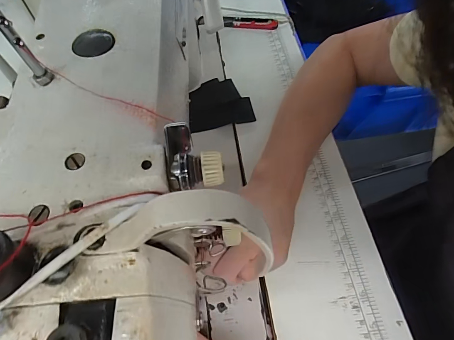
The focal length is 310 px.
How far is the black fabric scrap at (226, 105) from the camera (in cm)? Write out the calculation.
Edge pixels: (188, 115), (255, 115)
Physical span ≈ 8.4 cm
Apparent span = 255 - 188 = 67 px
Distance = focal length * physical span / apparent span = 310 * 8.4 / 67 = 38.9 cm
